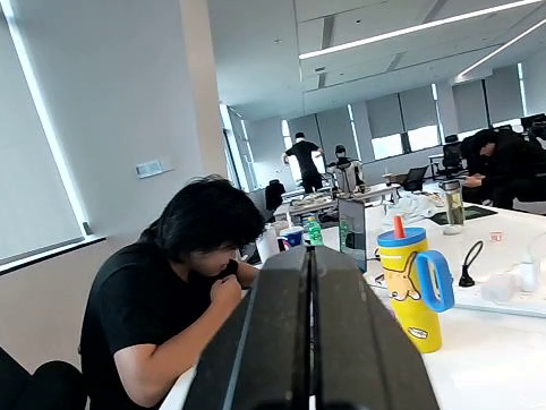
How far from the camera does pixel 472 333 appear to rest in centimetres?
57.3

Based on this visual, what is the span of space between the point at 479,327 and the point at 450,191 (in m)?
0.84

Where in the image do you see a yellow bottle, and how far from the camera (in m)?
[418,291], 0.539 m

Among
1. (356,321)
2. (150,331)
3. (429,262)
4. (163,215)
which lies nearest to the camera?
(356,321)

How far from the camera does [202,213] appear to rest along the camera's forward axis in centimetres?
90.1

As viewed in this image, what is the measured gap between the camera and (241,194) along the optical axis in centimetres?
97.4

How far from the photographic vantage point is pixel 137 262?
87.3 cm

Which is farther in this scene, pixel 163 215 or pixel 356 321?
pixel 163 215

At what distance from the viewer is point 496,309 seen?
61.0 cm

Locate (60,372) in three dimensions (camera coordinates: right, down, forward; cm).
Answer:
(-63.4, 50.3, 105.9)

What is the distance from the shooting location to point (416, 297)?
54.3 centimetres

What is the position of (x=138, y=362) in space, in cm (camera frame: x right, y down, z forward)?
(-27.2, 32.2, 70.5)

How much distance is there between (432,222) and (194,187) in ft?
3.48

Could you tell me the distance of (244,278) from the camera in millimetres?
1215

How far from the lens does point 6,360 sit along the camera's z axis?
3.347 feet

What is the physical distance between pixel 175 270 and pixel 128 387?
30.9 centimetres

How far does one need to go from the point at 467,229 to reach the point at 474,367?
0.87 meters

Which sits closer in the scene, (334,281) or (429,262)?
(334,281)
